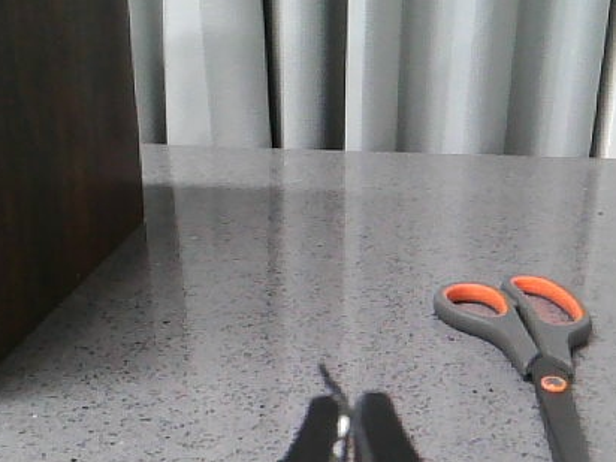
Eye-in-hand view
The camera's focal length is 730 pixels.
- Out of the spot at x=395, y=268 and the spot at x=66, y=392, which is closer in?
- the spot at x=66, y=392
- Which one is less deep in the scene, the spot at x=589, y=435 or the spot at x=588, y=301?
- the spot at x=589, y=435
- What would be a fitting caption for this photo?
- A pair of scissors with grey and orange handles lies on a speckled countertop.
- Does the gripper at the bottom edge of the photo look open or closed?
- The gripper looks closed, or nearly so, with its blurry dark tips close together.
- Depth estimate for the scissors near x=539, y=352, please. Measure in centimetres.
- 33.8 cm
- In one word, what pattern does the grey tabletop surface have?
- Speckled
